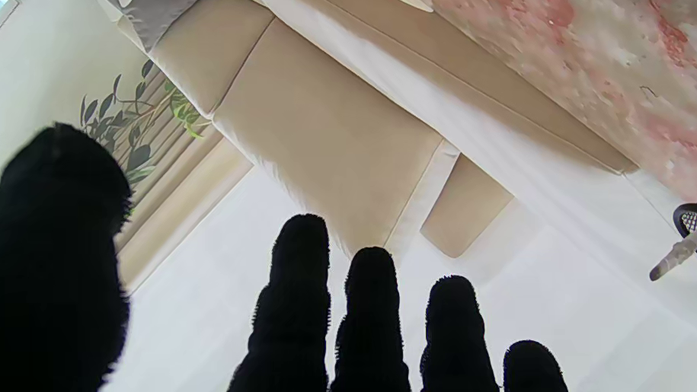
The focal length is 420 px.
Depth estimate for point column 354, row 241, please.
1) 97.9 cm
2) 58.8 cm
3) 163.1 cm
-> 2)
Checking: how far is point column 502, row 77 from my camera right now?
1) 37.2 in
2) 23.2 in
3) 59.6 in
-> 2)
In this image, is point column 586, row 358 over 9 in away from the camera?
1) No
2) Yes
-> 2)
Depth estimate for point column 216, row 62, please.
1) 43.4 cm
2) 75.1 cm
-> 2)
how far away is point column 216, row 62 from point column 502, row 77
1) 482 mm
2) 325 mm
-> 1)
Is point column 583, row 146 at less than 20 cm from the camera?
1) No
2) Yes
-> 1)
